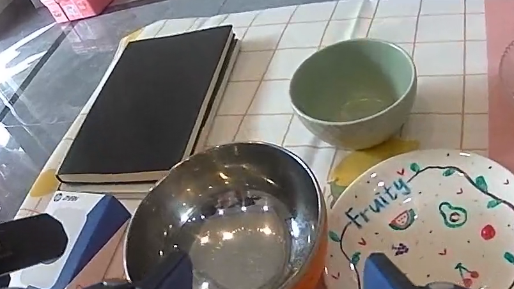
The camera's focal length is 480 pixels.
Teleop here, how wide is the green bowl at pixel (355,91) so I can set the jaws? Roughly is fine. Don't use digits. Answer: Nine centimetres.
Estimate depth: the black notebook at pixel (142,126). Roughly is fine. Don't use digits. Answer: Forty-three centimetres.
